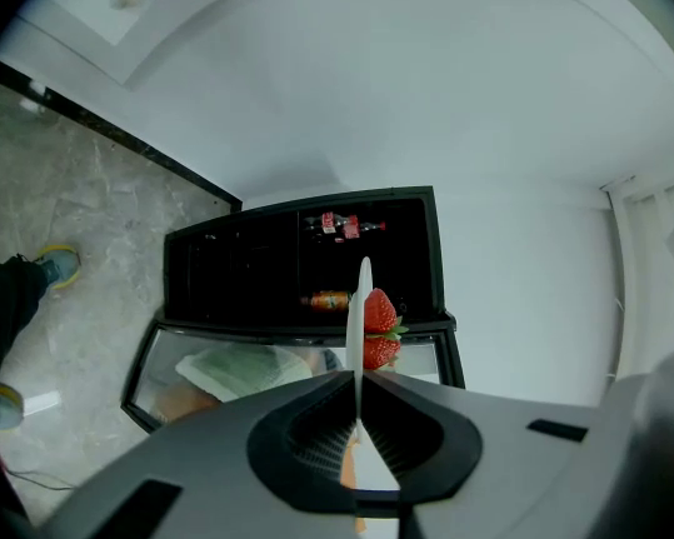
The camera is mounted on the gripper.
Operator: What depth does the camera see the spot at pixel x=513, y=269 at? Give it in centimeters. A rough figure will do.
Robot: That's 63 cm.
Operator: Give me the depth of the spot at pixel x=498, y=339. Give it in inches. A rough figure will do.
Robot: 25 in, roughly.
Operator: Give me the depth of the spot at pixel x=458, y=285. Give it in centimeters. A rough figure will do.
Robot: Depth: 70 cm.
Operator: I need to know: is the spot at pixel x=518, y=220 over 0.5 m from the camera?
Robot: Yes.
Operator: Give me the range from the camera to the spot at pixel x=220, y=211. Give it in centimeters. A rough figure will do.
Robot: Its depth is about 97 cm.
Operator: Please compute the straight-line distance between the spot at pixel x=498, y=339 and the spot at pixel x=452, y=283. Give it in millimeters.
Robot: My estimate is 338 mm.
